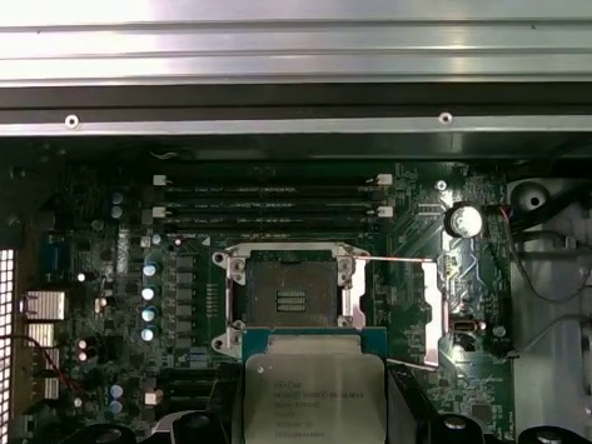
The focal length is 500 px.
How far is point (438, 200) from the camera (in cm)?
32.7
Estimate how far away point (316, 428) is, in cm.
14.7
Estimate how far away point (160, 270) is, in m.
0.324
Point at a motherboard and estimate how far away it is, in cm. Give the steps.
Position in the image: (173, 258)
Endpoints: (28, 296), (510, 300)
Apparent span = √((510 − 28)² + (300 − 296)²) = 482 px
Actual span ≈ 30.2 cm
Depth = focal length × actual span / apparent span = 500 × 30.2 / 482 = 31.3 cm
